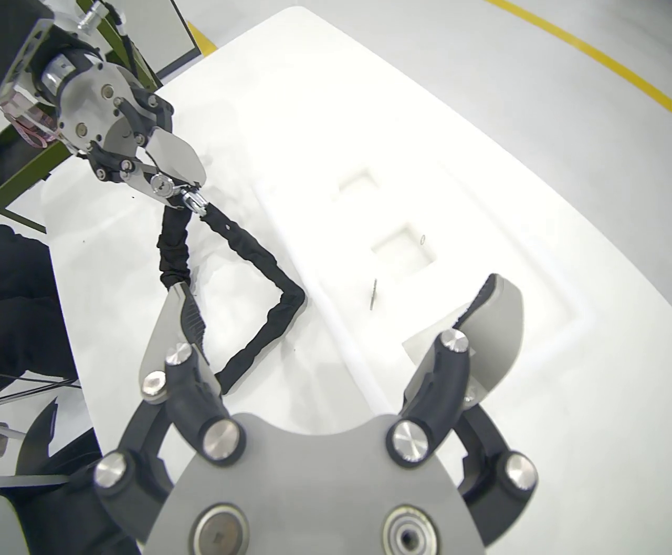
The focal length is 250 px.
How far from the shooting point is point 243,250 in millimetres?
250

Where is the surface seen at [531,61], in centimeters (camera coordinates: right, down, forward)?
(98.7, -101.1, 109.8)

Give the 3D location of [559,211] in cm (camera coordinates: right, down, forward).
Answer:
(25.1, -6.4, 25.7)

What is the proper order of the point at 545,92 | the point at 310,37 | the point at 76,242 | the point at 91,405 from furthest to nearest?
the point at 545,92 → the point at 310,37 → the point at 76,242 → the point at 91,405

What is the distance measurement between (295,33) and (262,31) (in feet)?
0.213

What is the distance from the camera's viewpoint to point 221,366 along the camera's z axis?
0.279 meters

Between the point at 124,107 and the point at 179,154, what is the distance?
5.2 cm

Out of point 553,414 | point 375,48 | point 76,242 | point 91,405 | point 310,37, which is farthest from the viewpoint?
point 375,48

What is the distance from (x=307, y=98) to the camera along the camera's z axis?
0.366 metres

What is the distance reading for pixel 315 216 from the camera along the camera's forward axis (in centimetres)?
27.2

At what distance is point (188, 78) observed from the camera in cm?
41.6

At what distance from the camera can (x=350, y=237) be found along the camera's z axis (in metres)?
0.260

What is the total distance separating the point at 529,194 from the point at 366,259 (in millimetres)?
201

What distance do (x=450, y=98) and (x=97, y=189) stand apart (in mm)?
1343

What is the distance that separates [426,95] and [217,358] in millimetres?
434

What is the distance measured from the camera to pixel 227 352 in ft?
0.926

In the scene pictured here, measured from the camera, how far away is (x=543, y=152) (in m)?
0.957

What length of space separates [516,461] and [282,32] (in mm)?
599

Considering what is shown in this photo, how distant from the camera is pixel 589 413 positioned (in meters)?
0.209

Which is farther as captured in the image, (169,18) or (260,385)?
(169,18)

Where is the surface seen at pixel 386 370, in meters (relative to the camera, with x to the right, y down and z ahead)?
(0.050, 0.087, 0.218)

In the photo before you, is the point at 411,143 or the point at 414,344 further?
the point at 411,143

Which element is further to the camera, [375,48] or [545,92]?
[375,48]
